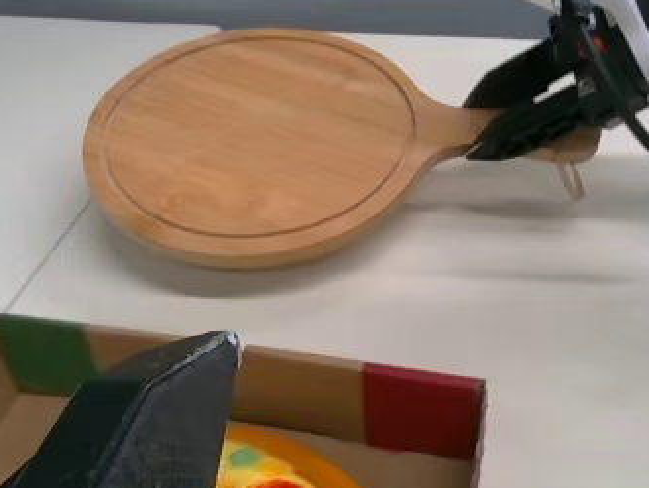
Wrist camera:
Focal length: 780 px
The distance from the camera to the spot at (248, 274) is 42 cm.
The distance from the camera to the spot at (179, 274) comes out to 42 cm.
By my estimate, the spot at (368, 99) is 47 cm from the camera.
Relative to the camera, the spot at (172, 363) sits at a depth of 8 cm.
Along the camera's viewing axis, the spot at (579, 455) is 31 cm out.
